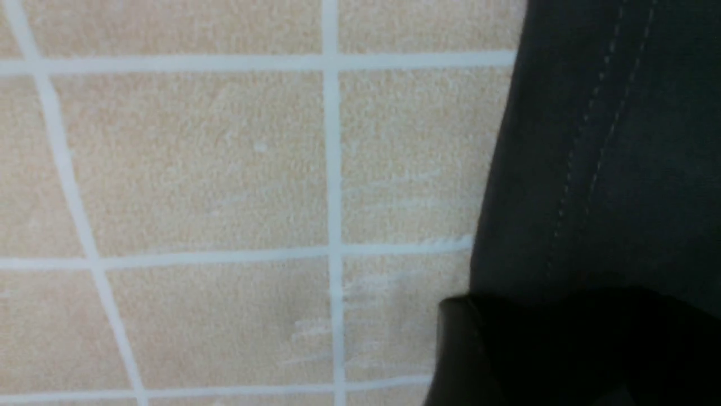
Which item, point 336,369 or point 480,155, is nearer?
point 480,155

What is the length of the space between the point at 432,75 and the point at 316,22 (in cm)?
2.2

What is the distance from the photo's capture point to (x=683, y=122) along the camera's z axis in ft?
0.308

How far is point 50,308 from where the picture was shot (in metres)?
0.106

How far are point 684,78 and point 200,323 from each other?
4.18 inches

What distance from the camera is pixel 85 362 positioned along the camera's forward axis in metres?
0.115

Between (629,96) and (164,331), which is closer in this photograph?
(629,96)

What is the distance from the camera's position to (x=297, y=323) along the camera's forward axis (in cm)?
11.5

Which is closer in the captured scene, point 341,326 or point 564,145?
point 564,145

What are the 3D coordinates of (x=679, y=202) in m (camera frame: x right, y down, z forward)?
(0.063, -0.001, 0.102)

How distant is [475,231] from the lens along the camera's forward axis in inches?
4.18

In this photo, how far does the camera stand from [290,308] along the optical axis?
0.368 feet

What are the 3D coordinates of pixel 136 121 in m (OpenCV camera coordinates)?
(-0.039, -0.015, 0.088)

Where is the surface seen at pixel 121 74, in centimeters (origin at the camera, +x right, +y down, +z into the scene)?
(-3.9, -2.2, 8.3)

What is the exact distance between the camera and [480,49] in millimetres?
87

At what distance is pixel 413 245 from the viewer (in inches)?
4.19

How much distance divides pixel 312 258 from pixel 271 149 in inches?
1.02

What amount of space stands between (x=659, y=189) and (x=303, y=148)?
0.230 ft

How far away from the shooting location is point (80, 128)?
0.286ft
